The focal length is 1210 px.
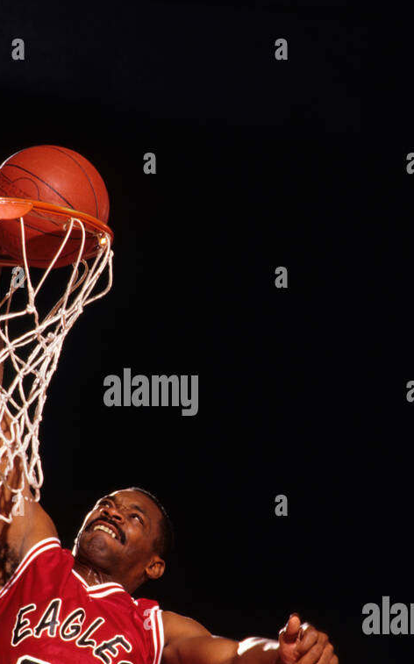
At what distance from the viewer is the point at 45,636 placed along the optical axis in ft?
11.8

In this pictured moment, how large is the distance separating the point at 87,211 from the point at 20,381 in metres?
0.50

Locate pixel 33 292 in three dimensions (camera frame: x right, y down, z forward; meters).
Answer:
(-0.45, -0.10, 3.14)

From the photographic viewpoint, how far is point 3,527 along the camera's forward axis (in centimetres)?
376

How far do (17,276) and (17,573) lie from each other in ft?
3.02

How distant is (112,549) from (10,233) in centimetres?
122

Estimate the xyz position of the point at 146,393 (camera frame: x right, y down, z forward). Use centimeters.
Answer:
(-25, 25, 496)

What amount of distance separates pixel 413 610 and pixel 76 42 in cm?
274

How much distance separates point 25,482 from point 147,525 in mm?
633

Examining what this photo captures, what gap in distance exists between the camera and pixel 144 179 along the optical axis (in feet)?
17.0

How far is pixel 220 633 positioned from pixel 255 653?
133 cm

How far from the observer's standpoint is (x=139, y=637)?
3.80 metres

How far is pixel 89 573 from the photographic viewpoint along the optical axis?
3949 mm

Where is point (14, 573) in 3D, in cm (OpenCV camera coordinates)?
(-60, 75, 372)

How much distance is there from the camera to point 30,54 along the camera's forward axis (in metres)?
5.06

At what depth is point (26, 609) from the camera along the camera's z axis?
364 cm

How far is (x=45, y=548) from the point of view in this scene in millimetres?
3755

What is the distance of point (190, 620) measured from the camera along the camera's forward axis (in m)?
3.91
